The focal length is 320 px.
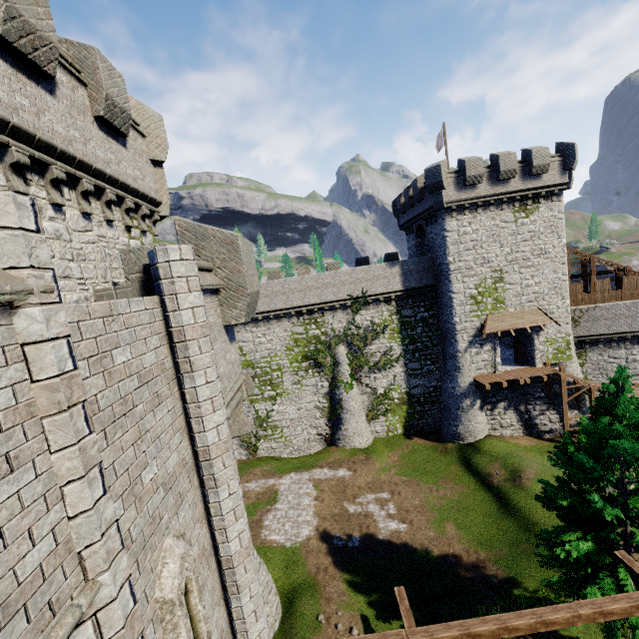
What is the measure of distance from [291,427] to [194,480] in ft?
85.9

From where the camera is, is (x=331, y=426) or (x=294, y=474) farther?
(x=331, y=426)

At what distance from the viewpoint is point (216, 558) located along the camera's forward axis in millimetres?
5445

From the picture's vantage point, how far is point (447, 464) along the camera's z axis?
84.4 ft

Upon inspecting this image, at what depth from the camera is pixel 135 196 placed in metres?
11.0

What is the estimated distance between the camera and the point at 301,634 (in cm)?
1443

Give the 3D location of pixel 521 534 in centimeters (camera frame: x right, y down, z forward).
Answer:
(1137, 1210, 1797)

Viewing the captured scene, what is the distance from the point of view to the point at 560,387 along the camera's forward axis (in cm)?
2530

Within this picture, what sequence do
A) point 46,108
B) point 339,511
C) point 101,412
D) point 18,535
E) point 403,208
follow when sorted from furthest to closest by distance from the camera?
point 403,208 → point 339,511 → point 46,108 → point 101,412 → point 18,535

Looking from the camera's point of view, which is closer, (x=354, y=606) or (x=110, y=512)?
(x=110, y=512)

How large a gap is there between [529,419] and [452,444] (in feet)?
22.5

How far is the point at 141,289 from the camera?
16.9 ft

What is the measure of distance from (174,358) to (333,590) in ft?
57.7

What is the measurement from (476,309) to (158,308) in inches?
1036

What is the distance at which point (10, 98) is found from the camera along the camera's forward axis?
643cm

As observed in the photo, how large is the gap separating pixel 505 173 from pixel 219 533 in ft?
93.6

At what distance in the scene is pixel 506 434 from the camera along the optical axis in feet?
89.2

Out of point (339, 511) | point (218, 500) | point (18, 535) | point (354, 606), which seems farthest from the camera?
point (339, 511)

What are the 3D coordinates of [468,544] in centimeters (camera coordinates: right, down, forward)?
(854, 1288, 1828)

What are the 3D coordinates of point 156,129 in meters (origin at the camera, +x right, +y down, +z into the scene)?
(-6.34, -7.39, 12.41)

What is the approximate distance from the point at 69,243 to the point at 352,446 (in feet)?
87.6

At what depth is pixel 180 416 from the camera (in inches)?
195

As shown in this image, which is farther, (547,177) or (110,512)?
(547,177)
